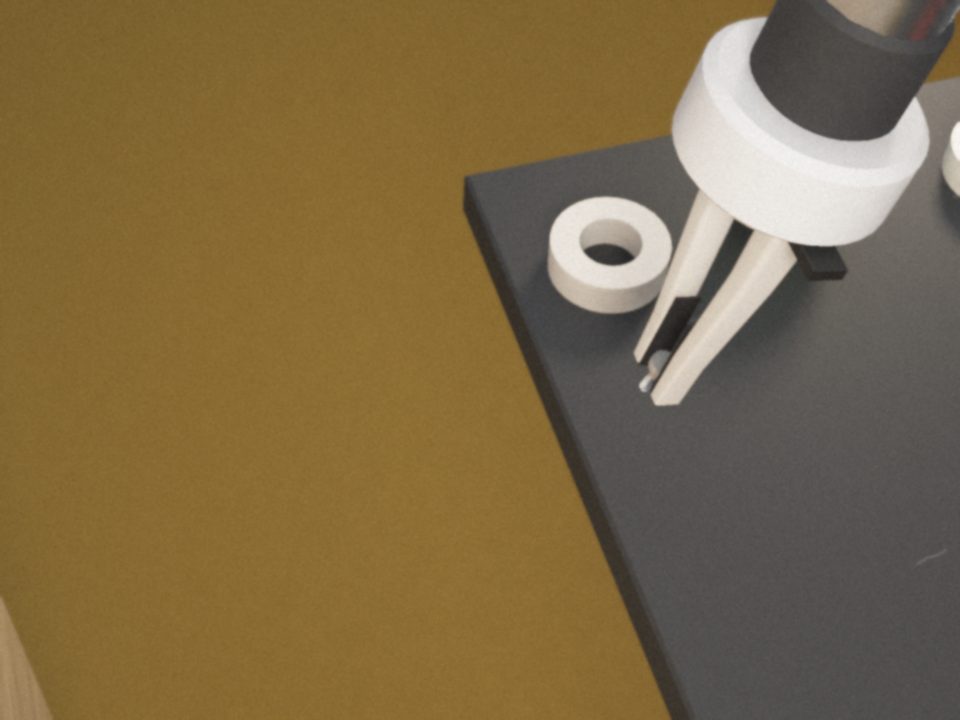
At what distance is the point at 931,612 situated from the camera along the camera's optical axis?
689 mm

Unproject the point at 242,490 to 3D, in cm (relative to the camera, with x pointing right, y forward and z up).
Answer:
(-25.4, 168.8, -13.9)

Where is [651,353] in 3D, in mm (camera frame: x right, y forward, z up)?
(71, 655, 3)

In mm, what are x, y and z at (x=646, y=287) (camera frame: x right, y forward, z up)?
(82, 777, 36)

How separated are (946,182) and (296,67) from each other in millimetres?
1365

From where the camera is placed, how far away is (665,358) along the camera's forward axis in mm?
652

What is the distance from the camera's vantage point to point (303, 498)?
1.685m

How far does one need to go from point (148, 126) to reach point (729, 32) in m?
1.561

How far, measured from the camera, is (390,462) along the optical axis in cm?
171.7

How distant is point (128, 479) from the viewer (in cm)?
169.1

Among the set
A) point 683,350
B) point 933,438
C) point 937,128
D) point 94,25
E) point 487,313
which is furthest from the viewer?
point 94,25

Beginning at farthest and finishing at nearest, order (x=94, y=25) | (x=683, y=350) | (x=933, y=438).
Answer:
1. (x=94, y=25)
2. (x=933, y=438)
3. (x=683, y=350)

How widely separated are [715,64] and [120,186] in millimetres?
1511

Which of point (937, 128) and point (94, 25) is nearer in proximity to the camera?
point (937, 128)

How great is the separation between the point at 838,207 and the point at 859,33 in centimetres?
6.1

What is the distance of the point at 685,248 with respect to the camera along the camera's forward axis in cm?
61.8

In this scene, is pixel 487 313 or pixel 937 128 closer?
pixel 937 128

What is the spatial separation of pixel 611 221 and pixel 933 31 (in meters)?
0.315

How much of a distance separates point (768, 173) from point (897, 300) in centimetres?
30.1

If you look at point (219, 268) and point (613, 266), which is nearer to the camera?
point (613, 266)

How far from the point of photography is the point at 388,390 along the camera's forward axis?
1.775 metres

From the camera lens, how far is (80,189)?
1.942 meters

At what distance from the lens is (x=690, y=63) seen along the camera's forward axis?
212.0 cm
